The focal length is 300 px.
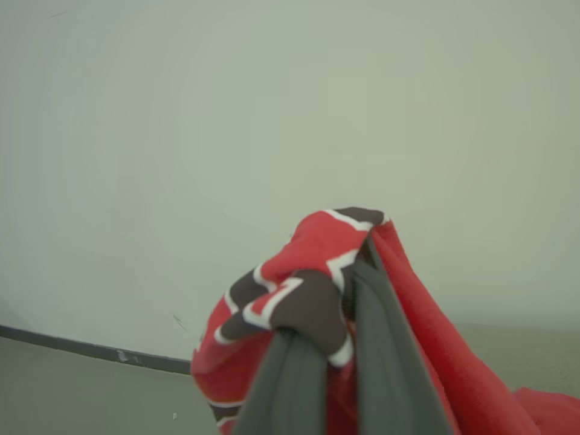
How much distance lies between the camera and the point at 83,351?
88.1cm

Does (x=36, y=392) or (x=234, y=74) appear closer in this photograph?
(x=234, y=74)

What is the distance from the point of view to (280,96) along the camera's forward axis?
1.535ft

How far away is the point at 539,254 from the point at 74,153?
2.822 ft

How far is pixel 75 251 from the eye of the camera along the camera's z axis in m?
0.744

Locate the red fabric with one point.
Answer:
[315,248]

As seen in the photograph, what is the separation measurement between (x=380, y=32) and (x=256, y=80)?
7.62 inches

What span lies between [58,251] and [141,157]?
36.7 centimetres

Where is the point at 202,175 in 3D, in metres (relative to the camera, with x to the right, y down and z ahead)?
(-0.155, -0.075, 0.566)

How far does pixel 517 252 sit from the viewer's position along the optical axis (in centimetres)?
43.4

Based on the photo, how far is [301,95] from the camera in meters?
0.456

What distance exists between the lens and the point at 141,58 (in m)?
0.517

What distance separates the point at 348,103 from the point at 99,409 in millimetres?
842

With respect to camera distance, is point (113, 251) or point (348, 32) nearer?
point (348, 32)

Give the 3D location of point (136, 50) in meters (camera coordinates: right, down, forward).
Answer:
(-0.247, -0.271, 0.513)

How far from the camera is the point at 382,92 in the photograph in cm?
41.7

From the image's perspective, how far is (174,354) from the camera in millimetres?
784

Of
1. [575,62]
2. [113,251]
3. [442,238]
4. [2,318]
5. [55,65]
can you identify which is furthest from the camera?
[2,318]
